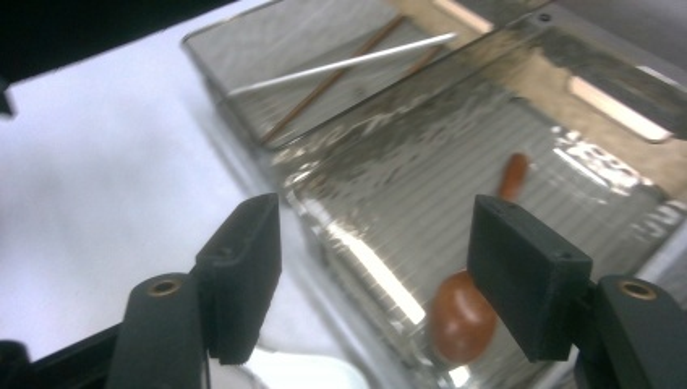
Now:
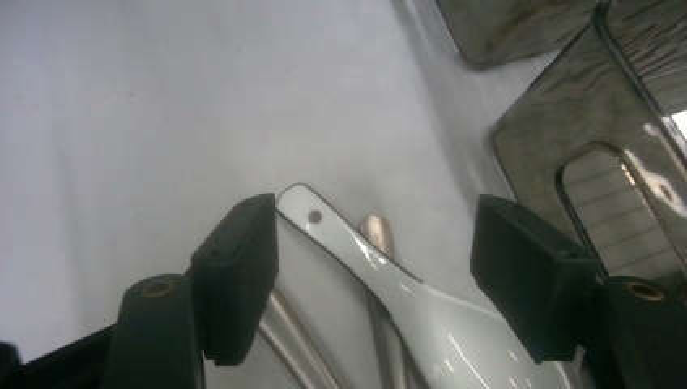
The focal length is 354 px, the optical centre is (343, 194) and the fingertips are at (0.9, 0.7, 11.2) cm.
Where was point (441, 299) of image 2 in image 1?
[289, 358]
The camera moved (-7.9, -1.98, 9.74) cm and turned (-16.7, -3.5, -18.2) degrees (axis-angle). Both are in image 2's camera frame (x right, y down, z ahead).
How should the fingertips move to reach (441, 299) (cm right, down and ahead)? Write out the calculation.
Match in image 1: (289, 358)
Lens distortion: small
Corrected for the turn = (289, 358) rotated by (16.7, 3.5, 18.2) degrees = (285, 226)
Disparity in x = 285 − 441 = -156 px
Pixels from centre = 285 − 343 = -58 px
Depth = (focal length × move right − pixels from centre × move ahead) / disparity = (354 × (-7.9) − (-58) × 9.74) / (-156) = (-2796.6 − (-564.92)) / (-156) = -2231.68 / (-156) = 14.3 cm
Right of the camera = (x − centre x) × depth / focal length = (441 − 343) × 14.3 / 354 = 4.0 cm
Down from the camera = (y − centre y) × depth / focal length = (299 − 194) × 14.3 / 354 = 4.2 cm
From the fingertips = (right, down, depth) − fingertips = (4.0, 4.2, 14.3) − (0.9, 0.7, 11.2) = (3.1, 3.5, 3.1) cm
Between the fingers? no
